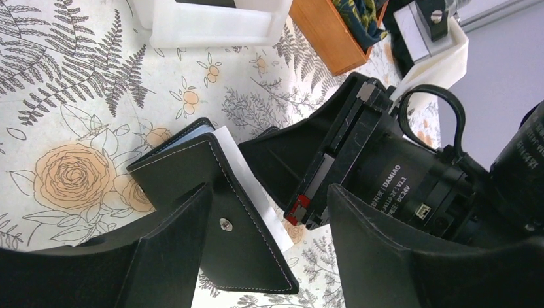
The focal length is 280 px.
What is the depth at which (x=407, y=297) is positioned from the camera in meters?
0.06

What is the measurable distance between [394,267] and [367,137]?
8.9cm

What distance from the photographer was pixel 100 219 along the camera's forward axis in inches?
6.71

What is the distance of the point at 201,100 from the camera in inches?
9.14

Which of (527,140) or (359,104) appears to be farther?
(359,104)

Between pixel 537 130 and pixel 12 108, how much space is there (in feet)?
0.80

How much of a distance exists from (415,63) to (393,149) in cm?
5.1

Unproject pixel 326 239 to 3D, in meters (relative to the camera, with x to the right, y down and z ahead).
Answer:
(0.060, 0.094, 0.309)

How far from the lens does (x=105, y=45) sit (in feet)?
0.62

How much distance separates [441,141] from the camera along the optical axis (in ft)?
2.11

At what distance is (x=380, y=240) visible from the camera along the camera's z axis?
0.262 ft

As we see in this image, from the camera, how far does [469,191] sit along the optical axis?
13.6cm

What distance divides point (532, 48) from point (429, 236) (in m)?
0.77

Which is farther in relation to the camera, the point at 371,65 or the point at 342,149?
the point at 371,65

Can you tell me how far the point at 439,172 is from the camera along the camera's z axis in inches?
5.65

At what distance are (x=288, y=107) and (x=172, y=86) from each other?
128mm

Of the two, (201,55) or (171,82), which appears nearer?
(171,82)

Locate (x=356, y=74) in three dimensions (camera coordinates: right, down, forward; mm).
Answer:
(50, -47, 166)

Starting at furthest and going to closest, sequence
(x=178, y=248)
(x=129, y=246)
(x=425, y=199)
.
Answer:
1. (x=425, y=199)
2. (x=178, y=248)
3. (x=129, y=246)

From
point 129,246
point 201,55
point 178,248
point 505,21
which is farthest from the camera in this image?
point 505,21

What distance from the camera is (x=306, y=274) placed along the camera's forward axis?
0.917 ft

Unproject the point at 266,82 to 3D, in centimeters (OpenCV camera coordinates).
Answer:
(-0.6, -7.3, 28.7)

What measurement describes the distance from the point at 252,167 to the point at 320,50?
0.21 meters
